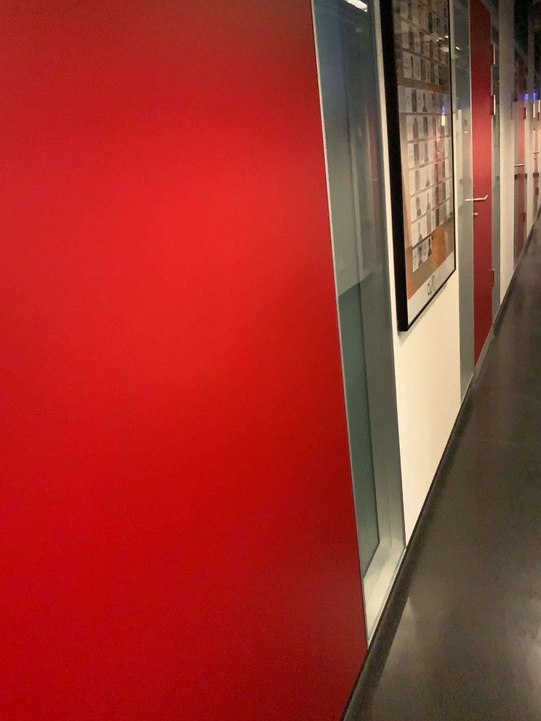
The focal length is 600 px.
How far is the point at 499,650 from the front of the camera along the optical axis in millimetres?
1710

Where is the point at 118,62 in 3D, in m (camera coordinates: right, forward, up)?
(-0.17, 0.69, 0.33)

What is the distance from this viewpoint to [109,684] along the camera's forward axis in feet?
2.33

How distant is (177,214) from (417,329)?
143 centimetres

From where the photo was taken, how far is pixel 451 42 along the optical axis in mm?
2555

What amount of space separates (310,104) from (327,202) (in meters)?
0.22

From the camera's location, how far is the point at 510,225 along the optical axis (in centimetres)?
453

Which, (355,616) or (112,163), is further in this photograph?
(355,616)

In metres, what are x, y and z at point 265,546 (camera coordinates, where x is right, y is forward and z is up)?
(-0.01, 1.08, -0.35)

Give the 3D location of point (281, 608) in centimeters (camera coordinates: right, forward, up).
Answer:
(2, 115, -49)

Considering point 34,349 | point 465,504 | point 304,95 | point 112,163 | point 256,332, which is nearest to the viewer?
point 34,349

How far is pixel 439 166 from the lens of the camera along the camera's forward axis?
240 cm

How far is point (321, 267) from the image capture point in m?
1.31

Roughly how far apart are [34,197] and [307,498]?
0.86 meters

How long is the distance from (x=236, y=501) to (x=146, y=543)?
0.24 m

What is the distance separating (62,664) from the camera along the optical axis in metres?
0.64

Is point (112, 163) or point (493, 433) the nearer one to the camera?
point (112, 163)

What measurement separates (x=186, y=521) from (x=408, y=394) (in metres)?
1.30

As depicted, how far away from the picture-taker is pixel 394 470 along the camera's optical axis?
1.95m

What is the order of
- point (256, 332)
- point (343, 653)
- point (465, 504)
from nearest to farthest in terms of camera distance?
point (256, 332), point (343, 653), point (465, 504)

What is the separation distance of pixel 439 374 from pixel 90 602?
6.81 ft

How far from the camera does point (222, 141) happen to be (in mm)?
910

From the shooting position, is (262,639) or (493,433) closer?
(262,639)
